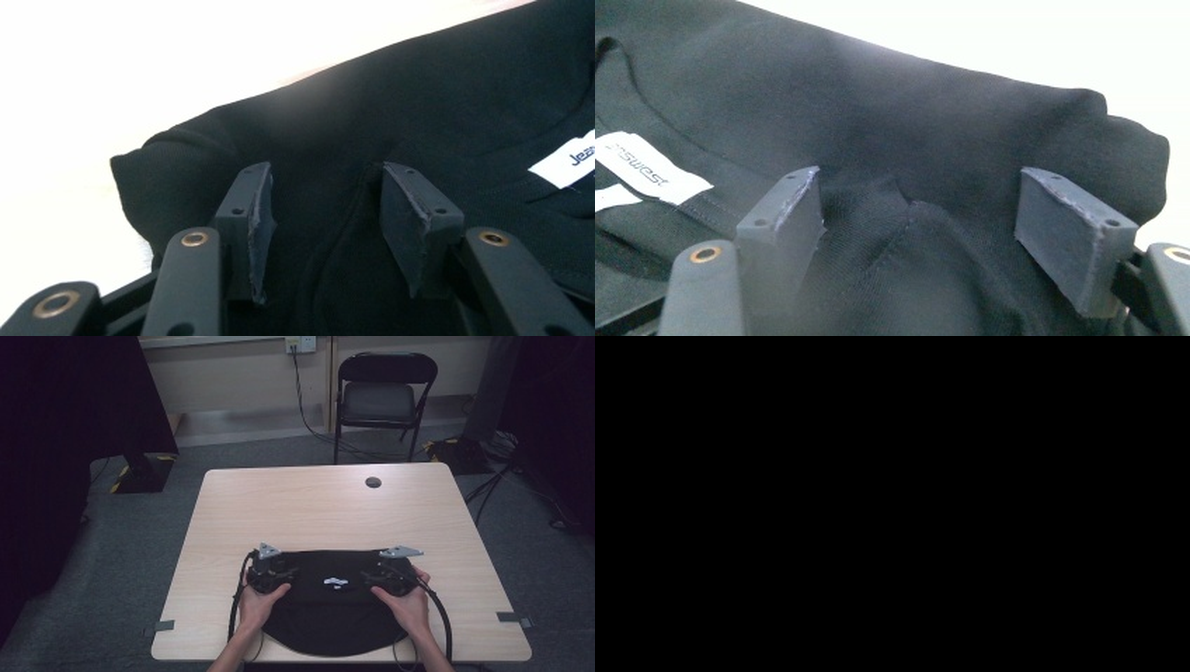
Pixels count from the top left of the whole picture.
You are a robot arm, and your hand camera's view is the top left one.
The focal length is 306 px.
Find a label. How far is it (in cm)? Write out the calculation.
Pixel: (570, 160)
Edge pixels: (559, 146), (581, 178)
Apparent span = √((581 - 559)² + (178 - 146)²) = 39 px
True span ≈ 2.0 cm
Distance from the camera = focal length × true span / apparent span = 306 × 2.0 / 39 = 15.7 cm
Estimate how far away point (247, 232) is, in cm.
7.3
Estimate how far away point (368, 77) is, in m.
0.157
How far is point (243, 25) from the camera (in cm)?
17.6
